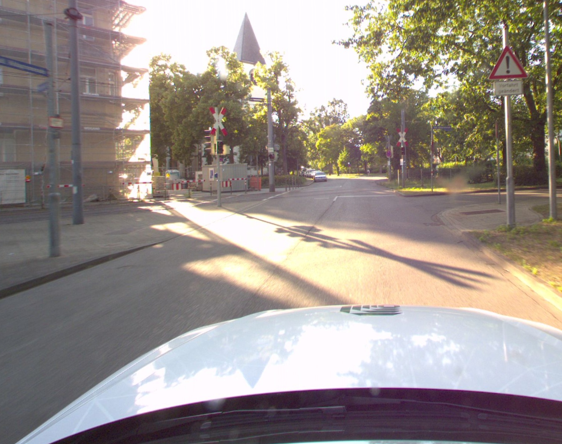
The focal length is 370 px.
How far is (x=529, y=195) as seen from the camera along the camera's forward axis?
14272 millimetres

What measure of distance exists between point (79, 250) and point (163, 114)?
54766 millimetres

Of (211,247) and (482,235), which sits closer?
(482,235)

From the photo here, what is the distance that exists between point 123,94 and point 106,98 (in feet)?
3.24

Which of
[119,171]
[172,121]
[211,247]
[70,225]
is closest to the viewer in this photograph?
[211,247]

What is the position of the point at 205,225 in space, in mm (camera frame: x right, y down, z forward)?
(-2149, 42, 12213)

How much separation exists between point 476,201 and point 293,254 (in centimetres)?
1010

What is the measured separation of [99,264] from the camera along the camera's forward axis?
785 cm

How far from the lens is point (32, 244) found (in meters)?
10.3

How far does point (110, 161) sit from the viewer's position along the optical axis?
26.4 m

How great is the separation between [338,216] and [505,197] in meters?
7.94

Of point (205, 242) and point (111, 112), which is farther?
point (111, 112)

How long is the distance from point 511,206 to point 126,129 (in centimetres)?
2283

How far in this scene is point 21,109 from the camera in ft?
77.9

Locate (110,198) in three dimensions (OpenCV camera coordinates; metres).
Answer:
(-10.34, -1.69, 26.33)

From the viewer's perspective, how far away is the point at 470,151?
74.4 ft

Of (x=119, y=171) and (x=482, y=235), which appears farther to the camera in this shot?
(x=119, y=171)

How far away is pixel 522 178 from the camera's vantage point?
56.7ft

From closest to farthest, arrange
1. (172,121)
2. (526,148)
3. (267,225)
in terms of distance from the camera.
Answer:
1. (267,225)
2. (526,148)
3. (172,121)

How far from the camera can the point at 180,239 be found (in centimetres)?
1001

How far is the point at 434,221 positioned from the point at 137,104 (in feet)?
72.5

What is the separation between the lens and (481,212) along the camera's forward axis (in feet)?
33.6

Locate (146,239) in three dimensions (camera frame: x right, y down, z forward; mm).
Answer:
(-3165, 338, 10297)
